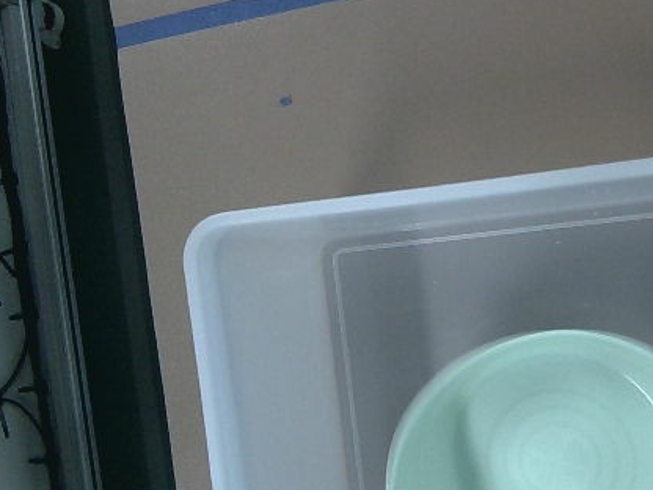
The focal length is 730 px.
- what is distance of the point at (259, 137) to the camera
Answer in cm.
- 32.7 centimetres
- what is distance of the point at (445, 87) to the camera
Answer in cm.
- 30.2 centimetres
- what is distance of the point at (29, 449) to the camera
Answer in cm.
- 118.8 centimetres
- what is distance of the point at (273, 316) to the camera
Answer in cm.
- 32.7 centimetres
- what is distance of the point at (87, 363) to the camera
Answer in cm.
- 124.8 centimetres
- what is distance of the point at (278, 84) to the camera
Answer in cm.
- 32.4 centimetres
